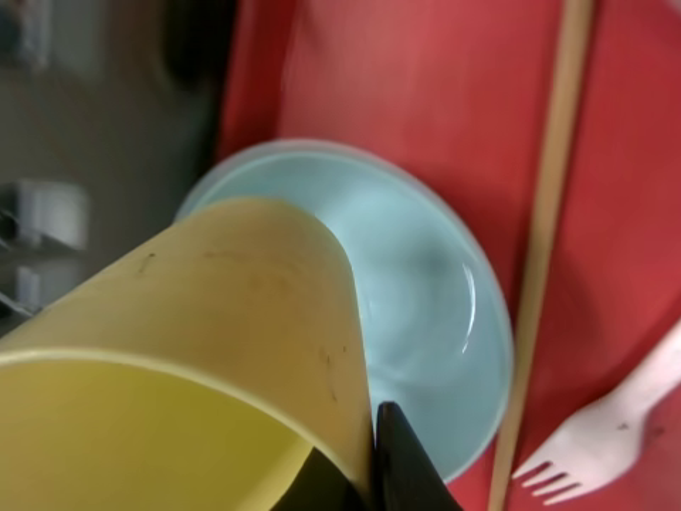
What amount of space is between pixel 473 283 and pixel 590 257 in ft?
0.13

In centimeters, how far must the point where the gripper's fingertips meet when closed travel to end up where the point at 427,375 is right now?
9.7

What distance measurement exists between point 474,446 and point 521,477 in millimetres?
23

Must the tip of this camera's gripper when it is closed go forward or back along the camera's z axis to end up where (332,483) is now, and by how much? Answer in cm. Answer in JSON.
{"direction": "back", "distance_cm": 3.3}

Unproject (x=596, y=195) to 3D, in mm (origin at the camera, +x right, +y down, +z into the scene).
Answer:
(83, -19, 143)

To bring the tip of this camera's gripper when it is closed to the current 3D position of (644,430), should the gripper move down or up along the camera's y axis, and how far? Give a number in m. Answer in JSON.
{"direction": "down", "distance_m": 0.027}

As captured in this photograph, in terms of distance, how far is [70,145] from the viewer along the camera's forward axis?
0.502ft

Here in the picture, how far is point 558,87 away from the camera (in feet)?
0.45

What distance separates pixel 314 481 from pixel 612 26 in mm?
146

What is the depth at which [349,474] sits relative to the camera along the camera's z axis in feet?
0.21

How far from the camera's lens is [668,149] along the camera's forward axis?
132mm

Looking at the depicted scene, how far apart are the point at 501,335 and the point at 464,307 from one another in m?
0.02

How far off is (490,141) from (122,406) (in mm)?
134

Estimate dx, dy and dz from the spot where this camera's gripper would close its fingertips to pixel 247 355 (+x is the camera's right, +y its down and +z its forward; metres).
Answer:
(-0.020, -0.019, -0.024)

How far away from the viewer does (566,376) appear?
162mm

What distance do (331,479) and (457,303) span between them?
119mm

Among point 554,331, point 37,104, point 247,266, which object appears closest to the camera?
point 247,266

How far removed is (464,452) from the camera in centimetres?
18.0

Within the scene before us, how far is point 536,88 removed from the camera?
143mm

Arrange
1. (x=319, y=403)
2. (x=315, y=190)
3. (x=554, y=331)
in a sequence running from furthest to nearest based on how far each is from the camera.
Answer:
(x=315, y=190) > (x=554, y=331) > (x=319, y=403)

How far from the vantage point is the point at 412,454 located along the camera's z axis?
68 millimetres

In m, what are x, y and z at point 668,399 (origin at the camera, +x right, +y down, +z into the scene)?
(0.111, 0.049, 0.148)

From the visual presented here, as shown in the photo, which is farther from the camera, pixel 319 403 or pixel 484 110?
pixel 484 110

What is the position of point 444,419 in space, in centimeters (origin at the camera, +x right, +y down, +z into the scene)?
(4.2, 6.6, 18.3)

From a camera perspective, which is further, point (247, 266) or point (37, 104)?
point (37, 104)

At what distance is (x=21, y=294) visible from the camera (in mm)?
165
